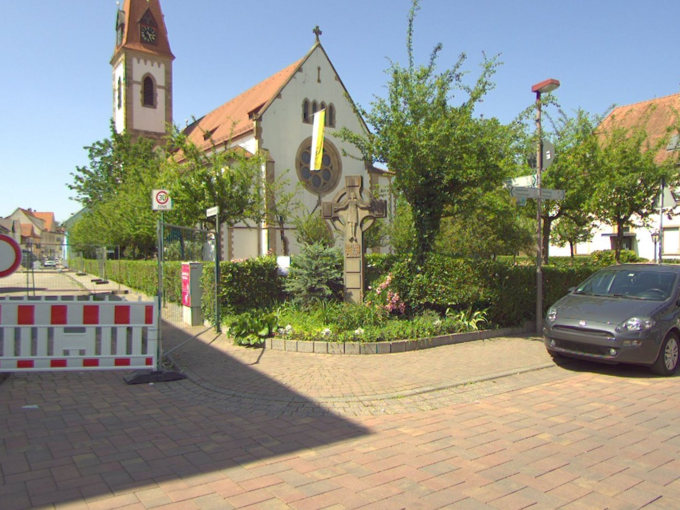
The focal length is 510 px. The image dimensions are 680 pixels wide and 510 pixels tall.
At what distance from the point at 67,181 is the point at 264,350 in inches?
1450

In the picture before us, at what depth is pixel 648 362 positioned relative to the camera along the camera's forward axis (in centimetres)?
732

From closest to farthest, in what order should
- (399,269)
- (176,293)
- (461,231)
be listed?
1. (399,269)
2. (176,293)
3. (461,231)

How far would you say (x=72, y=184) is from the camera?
3874cm

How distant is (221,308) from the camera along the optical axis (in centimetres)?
1062

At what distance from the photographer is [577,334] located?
7554 mm

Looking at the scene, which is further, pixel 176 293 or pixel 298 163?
pixel 298 163

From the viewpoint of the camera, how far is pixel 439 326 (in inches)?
364

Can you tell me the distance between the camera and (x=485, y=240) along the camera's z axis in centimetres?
2399

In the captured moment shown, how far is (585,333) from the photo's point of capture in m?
7.44

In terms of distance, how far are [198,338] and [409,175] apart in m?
4.92

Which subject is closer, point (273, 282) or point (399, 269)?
point (399, 269)

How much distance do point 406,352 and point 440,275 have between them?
232cm

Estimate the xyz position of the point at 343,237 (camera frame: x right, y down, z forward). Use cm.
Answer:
(4, -34, 1038)

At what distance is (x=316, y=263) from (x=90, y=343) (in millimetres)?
4639

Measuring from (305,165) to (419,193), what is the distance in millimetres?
35491

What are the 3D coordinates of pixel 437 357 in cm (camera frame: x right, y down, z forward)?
(146, 149, 783)

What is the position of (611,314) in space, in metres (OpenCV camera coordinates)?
(3.69, 0.78, 7.25)

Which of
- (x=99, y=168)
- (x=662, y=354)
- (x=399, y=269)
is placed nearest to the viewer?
(x=662, y=354)

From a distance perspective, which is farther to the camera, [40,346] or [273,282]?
[273,282]

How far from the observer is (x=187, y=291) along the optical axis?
1140 cm

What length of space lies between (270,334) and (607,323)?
508cm

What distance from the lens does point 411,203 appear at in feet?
34.4
